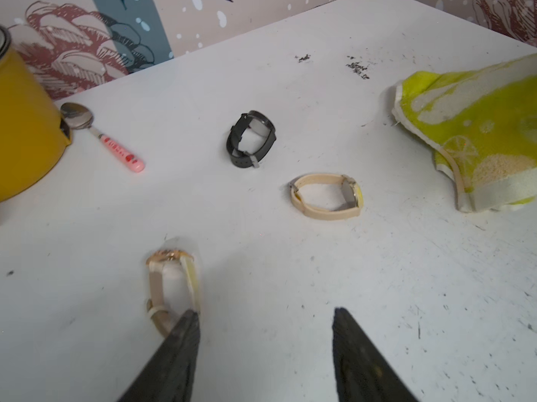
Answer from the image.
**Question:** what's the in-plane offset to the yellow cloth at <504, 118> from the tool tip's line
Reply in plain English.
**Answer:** To center the yellow cloth on the tool axis, the gripper moves 213mm to the right and 27mm up.

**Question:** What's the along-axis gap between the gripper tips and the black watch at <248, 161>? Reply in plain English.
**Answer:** The forward distance from the fingertips along the tool axis to the black watch at <248, 161> is 208mm.

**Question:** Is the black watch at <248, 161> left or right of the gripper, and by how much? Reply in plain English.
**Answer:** Taken left-right from the claw, the black watch at <248, 161> is located 17mm to the left.

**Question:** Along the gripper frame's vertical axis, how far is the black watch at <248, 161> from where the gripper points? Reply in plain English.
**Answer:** For the arm to point straight at the black watch at <248, 161>, its up/down shift in the gripper frame is 33mm down.

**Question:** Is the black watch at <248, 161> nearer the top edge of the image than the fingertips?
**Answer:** Yes.

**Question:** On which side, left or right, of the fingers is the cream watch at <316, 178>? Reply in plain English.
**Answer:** In this image, the cream watch at <316, 178> sits on the gripper's right.

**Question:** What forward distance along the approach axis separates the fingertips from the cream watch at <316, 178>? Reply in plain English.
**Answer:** In the gripper's forward direction, the gap from the tips to the cream watch at <316, 178> measures 186mm.

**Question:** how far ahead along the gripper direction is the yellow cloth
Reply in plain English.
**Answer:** Ignoring sideways offset, the yellow cloth is ahead of the fingertips along the tool axis by 160mm.

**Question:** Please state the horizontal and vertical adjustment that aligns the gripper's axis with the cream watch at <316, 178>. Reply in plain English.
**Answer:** To line the gripper up with the cream watch at <316, 178> in its own frame, it should move 59mm to the right and 43mm down.

